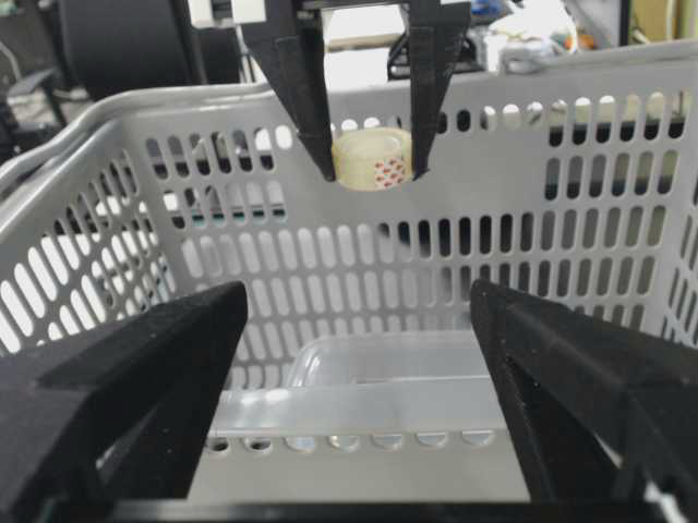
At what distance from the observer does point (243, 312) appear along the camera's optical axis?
0.156 metres

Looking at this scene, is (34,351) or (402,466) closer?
(34,351)

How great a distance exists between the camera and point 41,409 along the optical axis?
0.081 meters

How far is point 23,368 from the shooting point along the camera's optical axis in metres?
0.092

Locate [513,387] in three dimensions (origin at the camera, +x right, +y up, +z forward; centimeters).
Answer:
(3.1, -2.1, 13.0)

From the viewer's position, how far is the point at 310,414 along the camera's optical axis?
0.205 meters

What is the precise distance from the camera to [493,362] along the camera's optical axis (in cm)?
14.1

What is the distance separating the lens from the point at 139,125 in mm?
444

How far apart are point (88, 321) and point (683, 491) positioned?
369 millimetres

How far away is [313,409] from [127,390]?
11.6 cm

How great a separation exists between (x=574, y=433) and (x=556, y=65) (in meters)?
0.325

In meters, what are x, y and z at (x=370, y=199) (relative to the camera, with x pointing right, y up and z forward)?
(0.016, 0.046, 0.450)

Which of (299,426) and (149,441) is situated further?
(299,426)

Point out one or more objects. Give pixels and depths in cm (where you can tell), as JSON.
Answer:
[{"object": "light-grey shopping basket", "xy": [165, 218], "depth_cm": 47.7}, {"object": "tape", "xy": [372, 158]}]

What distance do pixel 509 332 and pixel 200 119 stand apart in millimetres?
345

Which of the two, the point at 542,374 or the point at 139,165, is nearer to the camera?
the point at 542,374

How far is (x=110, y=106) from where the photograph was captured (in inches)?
17.29

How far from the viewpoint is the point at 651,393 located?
0.083 metres
